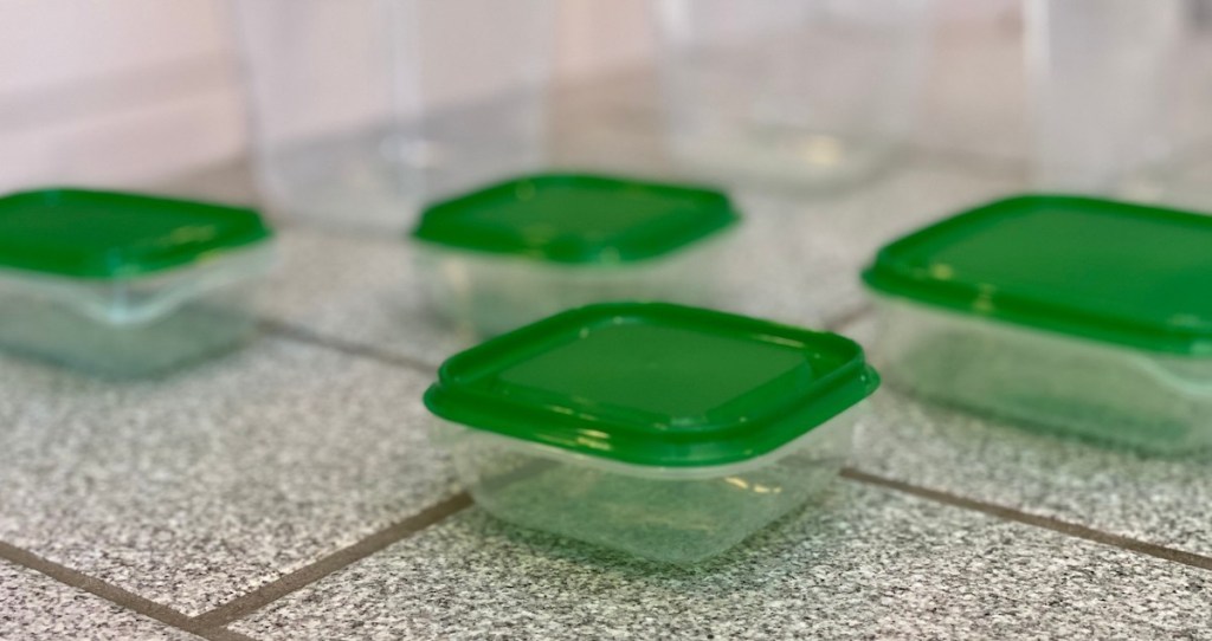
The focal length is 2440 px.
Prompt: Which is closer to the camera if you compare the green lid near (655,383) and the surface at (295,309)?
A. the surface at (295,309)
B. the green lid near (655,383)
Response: B

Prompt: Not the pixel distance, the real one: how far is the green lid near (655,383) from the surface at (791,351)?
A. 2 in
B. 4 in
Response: A

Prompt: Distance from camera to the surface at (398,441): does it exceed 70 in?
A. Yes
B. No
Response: B

